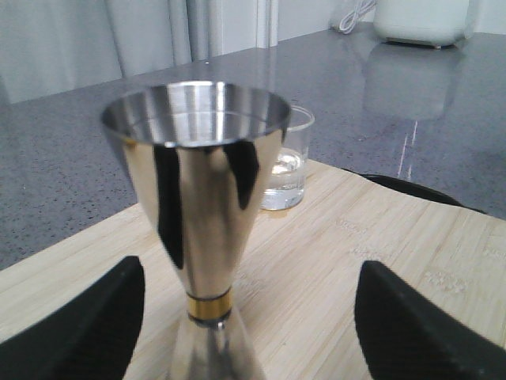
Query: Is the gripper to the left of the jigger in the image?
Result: no
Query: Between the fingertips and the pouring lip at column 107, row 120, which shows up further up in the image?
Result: the pouring lip at column 107, row 120
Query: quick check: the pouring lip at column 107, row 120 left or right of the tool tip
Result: left
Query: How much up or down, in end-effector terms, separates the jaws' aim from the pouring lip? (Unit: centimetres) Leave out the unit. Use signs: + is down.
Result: -5.1
